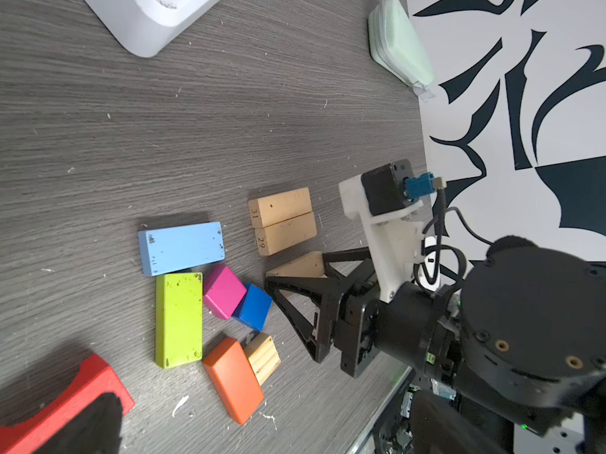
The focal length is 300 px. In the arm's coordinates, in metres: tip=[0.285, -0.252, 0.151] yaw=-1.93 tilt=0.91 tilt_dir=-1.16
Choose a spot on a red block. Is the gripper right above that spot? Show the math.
Red block: at (27, 440)
Spot straight below the gripper: (115, 342)
Error right in the picture ~ -0.045 m
Error up in the picture ~ -0.031 m
Picture right, in the arm's axes = (cos(yaw), sin(yaw)) = (cos(-1.93), sin(-1.93)) = (-0.352, -0.936)
Picture up, in the arm's axes = (-sin(yaw), cos(yaw)) = (0.936, -0.352)
Move = error right * picture right + error up * picture up = -0.045 * (-0.352, -0.936) + (-0.031) * (0.936, -0.352) = (-0.013, 0.053) m
New position = tip + move = (0.285, -0.252) + (-0.013, 0.053) = (0.272, -0.199) m
Length of the move = sqrt((-0.013)**2 + 0.053**2) = 0.055 m
Lined up (within 0.02 m)? 0.055 >= 0.02, so no
